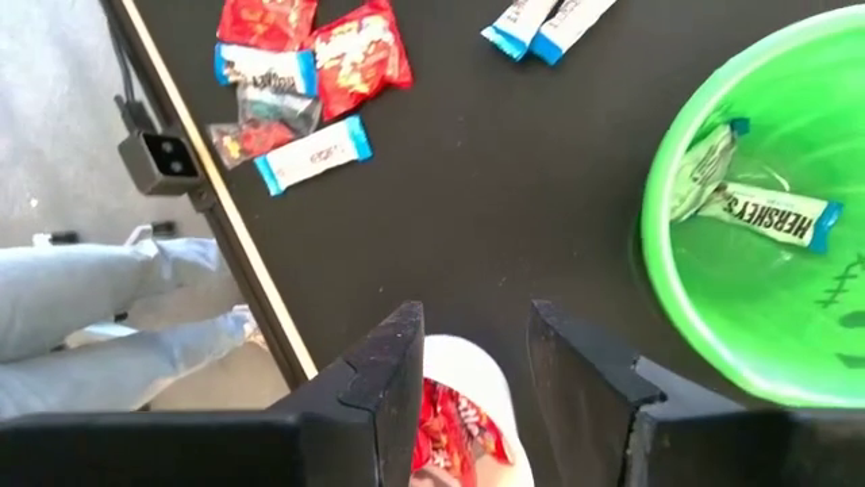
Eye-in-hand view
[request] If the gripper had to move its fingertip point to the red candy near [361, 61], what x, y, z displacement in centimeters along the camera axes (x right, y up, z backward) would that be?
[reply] (-7.2, 15.8, -22.5)
